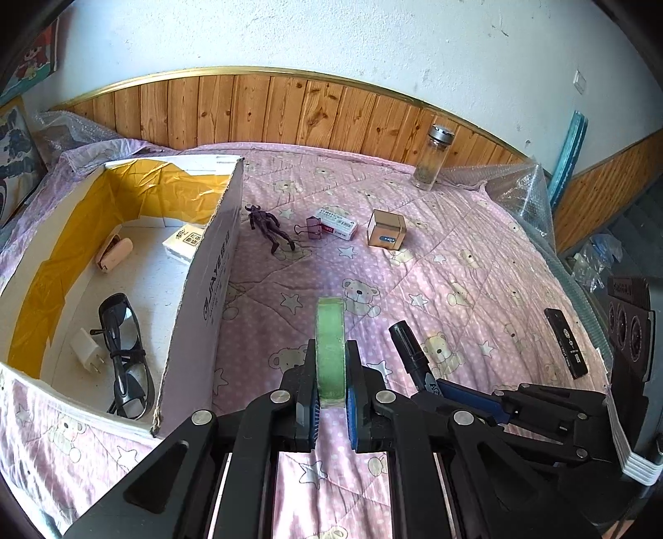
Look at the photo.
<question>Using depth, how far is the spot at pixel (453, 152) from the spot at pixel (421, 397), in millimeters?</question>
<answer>about 794 mm</answer>
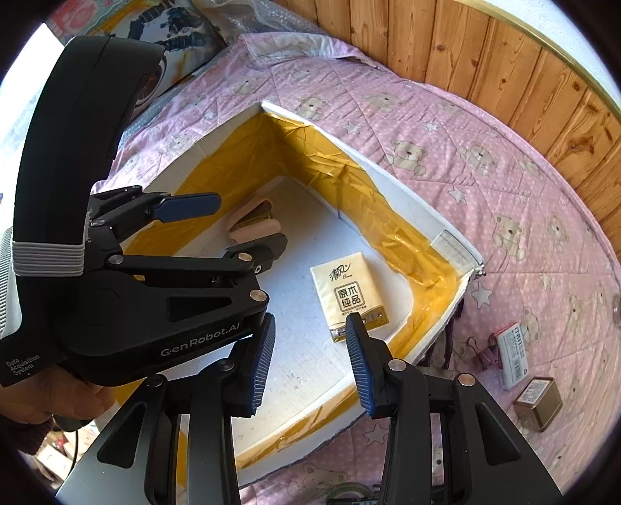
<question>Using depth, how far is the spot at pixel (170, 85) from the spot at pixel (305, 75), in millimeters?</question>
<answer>about 378 mm</answer>
